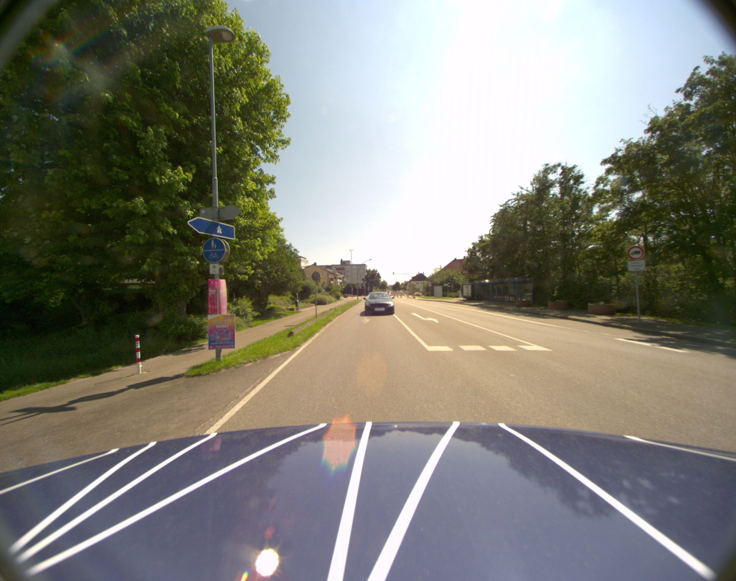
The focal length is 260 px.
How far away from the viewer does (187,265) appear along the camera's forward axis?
8.32m

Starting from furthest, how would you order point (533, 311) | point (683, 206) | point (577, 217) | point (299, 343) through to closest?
point (577, 217)
point (533, 311)
point (683, 206)
point (299, 343)

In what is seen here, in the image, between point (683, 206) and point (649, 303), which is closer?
point (683, 206)

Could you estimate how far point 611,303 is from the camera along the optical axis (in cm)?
1645

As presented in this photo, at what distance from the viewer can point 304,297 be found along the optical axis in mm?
39532

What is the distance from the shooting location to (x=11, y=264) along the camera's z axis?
9.10 m

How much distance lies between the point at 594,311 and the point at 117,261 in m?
22.7

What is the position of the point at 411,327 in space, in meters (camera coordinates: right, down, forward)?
(1.79, 1.48, 11.12)

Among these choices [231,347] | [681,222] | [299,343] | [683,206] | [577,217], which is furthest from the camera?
[577,217]

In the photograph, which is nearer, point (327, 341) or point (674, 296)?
point (327, 341)

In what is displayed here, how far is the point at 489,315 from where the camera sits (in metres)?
16.9

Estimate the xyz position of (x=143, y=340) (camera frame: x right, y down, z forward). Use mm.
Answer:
(-9085, 1880, 10388)

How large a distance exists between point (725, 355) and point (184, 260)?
608 inches

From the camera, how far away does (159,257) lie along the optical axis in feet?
28.7

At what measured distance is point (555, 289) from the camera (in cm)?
2016

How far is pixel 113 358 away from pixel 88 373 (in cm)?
87

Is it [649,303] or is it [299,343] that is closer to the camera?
[299,343]

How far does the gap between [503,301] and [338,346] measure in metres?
29.4

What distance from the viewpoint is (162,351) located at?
949 centimetres

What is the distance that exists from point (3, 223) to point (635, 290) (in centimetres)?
2896

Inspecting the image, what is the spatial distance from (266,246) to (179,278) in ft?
11.8

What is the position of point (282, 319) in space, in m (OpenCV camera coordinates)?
(-6.58, 1.98, 19.53)

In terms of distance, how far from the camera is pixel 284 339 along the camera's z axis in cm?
928
